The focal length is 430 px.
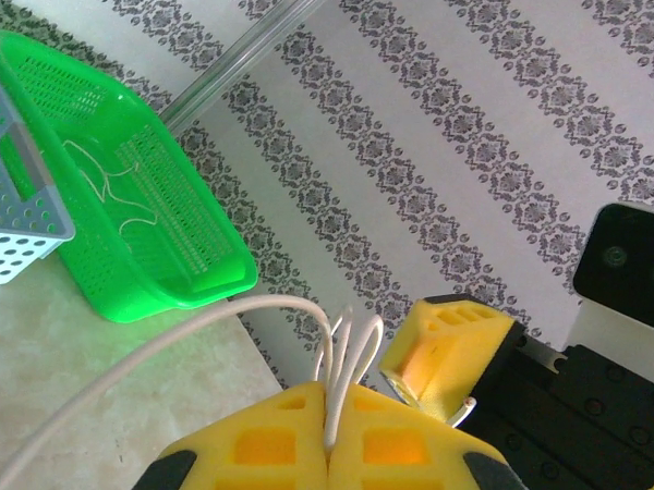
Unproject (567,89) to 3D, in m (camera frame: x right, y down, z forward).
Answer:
(0.362, -0.234, 0.644)

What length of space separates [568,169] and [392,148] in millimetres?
269

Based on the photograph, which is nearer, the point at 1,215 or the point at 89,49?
the point at 1,215

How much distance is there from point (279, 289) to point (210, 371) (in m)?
0.242

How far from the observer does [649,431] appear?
0.149 meters

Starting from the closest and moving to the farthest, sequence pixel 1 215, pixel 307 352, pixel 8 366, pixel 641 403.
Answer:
pixel 641 403 → pixel 8 366 → pixel 1 215 → pixel 307 352

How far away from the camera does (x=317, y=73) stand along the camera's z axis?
30.12 inches

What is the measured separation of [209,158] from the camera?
825 mm

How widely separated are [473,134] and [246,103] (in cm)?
41.3

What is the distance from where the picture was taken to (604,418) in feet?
0.521

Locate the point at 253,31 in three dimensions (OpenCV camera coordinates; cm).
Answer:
(-13.3, -38.6, 77.2)

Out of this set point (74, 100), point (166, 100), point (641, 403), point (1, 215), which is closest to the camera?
point (641, 403)

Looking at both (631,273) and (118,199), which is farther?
(118,199)

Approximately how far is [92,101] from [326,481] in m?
0.689

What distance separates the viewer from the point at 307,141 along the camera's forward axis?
767mm

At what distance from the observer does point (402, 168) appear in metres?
0.715

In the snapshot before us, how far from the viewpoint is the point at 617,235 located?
16.8 centimetres

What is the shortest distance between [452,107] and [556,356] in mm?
587

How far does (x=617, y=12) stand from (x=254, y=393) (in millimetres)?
765

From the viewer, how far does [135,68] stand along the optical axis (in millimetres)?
701

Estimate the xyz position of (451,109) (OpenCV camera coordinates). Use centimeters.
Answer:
(20.2, -21.9, 69.5)

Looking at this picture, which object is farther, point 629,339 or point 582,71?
point 582,71

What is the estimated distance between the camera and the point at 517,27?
2.191ft
